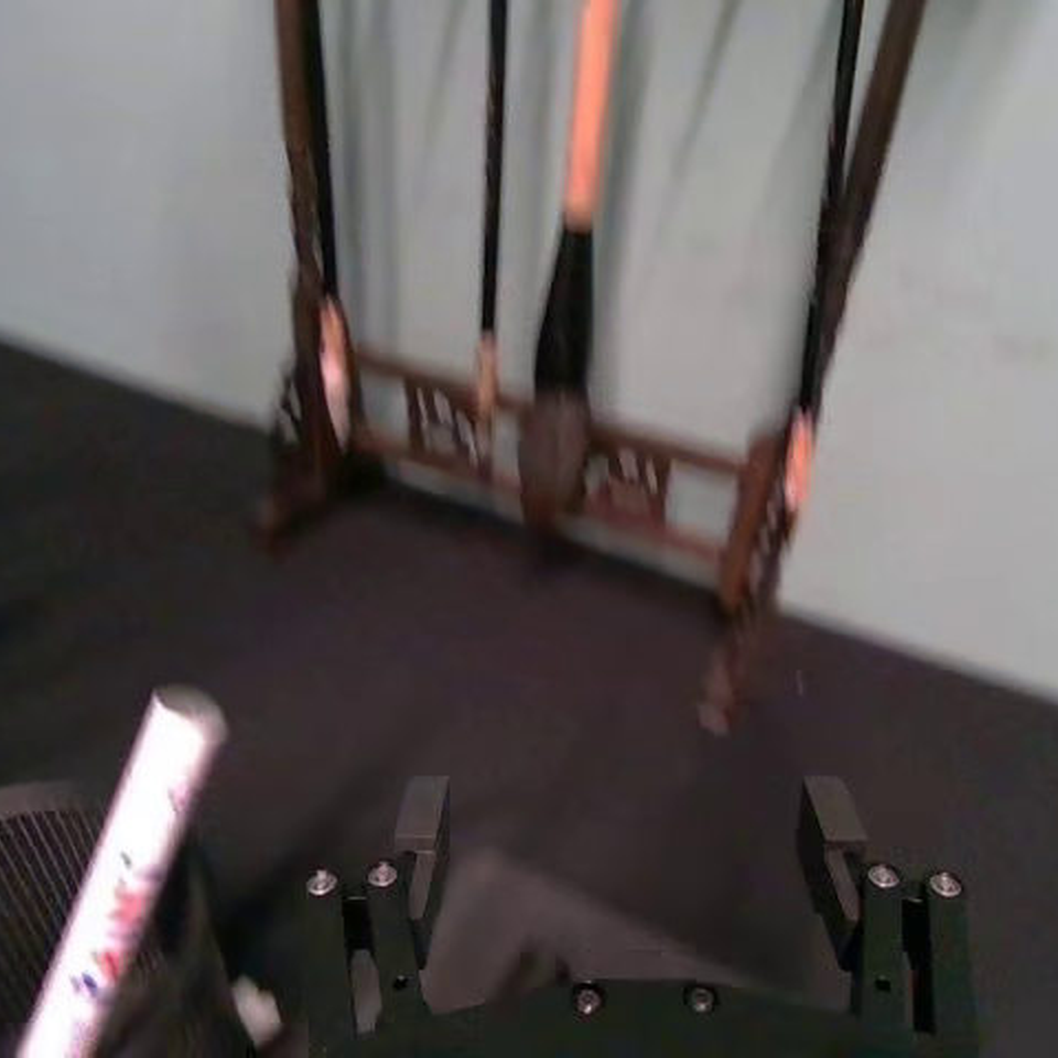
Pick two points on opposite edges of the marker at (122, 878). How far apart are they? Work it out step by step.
True size: about 1.7 cm
Edge pixels: (89, 866), (159, 893)
Size in the image = sqrt((159 - 89)^2 + (893 - 866)^2) = 75 px
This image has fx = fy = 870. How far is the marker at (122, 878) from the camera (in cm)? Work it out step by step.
Distance from the camera = focal length * true size / size in the image = 870 * 1.7 / 75 = 19.7 cm
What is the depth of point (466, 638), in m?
0.422
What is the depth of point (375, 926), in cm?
13.2
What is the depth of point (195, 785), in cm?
19.7
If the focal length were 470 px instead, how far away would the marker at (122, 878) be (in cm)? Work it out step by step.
Distance from the camera = focal length * true size / size in the image = 470 * 1.7 / 75 = 10.7 cm
